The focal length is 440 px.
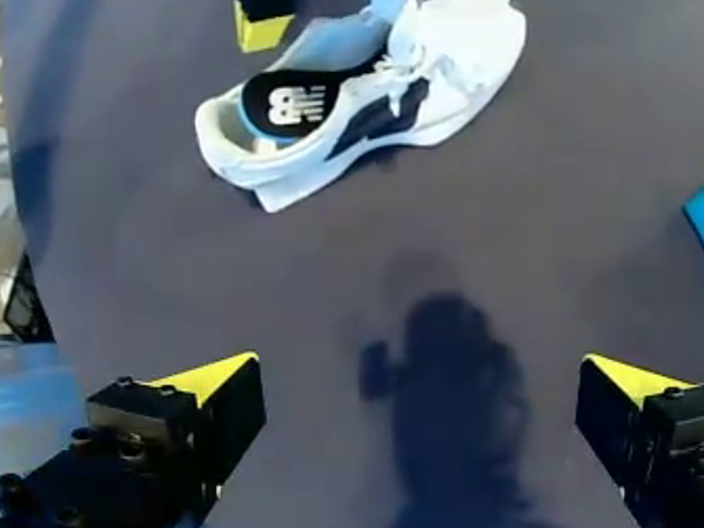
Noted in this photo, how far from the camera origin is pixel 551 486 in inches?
13.60

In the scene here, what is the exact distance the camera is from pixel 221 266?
15.69 inches

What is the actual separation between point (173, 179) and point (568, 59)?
0.406 m

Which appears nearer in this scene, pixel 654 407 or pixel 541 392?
pixel 654 407

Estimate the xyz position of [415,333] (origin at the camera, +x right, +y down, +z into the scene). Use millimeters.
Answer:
(52, 59, 370)

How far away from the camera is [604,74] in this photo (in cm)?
34.8

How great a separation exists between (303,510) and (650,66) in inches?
22.08

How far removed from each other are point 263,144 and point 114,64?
0.270m

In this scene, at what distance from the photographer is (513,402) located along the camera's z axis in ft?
1.163

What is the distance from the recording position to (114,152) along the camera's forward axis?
1.393 ft

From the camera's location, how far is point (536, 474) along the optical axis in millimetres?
348

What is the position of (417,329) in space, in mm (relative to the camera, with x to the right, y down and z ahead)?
(54, 56, 370)

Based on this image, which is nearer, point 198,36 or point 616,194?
point 616,194

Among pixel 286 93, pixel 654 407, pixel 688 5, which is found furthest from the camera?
pixel 688 5

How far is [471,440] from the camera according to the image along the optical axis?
1.178 ft

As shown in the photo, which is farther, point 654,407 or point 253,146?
point 253,146

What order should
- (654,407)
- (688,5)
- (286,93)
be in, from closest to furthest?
(654,407) < (286,93) < (688,5)

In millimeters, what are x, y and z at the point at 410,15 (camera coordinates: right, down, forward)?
(30, -138, 218)

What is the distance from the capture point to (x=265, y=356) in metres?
0.389

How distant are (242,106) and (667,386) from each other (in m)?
0.290

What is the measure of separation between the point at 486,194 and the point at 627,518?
362mm

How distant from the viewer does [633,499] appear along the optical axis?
0.227 feet

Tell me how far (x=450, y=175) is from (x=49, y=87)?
52.1 centimetres
